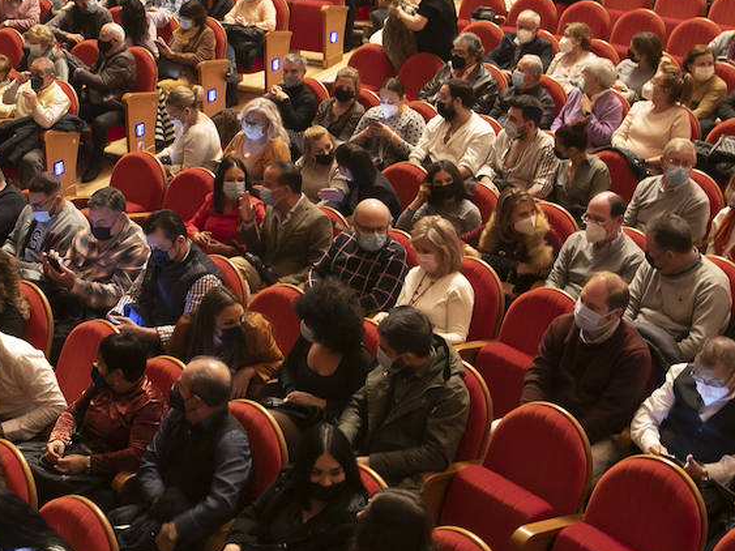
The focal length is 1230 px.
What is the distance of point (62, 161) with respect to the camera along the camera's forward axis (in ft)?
26.4

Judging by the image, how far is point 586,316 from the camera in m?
4.64

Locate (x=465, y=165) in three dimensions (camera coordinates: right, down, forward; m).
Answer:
(0.53, -0.61, 6.87)

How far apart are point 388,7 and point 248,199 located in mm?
4409

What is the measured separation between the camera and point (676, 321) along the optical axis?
5185mm

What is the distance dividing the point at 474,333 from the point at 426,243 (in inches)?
23.3

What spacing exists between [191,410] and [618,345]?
1627mm

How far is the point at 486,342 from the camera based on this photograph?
5.24 meters

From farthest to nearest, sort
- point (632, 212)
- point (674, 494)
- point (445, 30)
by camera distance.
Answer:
point (445, 30), point (632, 212), point (674, 494)

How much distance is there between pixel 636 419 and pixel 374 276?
1361 millimetres

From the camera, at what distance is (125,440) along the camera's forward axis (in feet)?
14.9

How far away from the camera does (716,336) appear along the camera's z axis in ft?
15.8

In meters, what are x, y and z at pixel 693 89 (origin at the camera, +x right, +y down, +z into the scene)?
(1.92, -1.11, 7.53)

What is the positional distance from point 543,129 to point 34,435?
3.66 meters

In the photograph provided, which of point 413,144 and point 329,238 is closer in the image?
point 329,238

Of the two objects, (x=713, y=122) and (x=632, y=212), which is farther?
(x=713, y=122)

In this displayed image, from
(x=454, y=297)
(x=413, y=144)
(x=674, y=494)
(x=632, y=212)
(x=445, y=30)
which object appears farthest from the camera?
(x=445, y=30)

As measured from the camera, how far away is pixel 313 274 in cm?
557

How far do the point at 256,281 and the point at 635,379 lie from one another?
75.2 inches

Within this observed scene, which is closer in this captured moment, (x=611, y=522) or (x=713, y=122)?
(x=611, y=522)

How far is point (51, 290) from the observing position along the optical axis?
592 cm

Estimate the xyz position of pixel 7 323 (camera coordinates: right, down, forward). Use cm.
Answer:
(-156, 21, 522)

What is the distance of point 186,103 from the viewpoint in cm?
715
